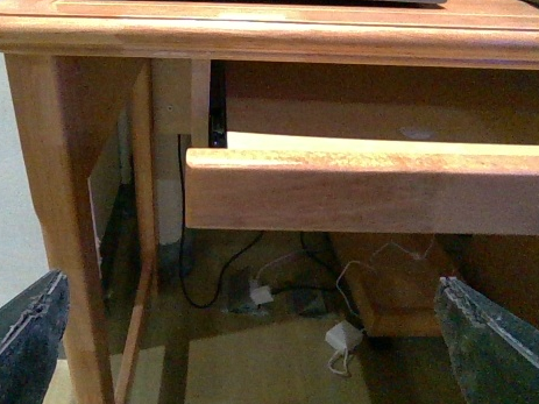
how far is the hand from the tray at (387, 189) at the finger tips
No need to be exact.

0.17 metres

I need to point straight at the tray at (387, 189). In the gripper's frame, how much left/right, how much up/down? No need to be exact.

0.09 metres to the right / 0.05 metres down

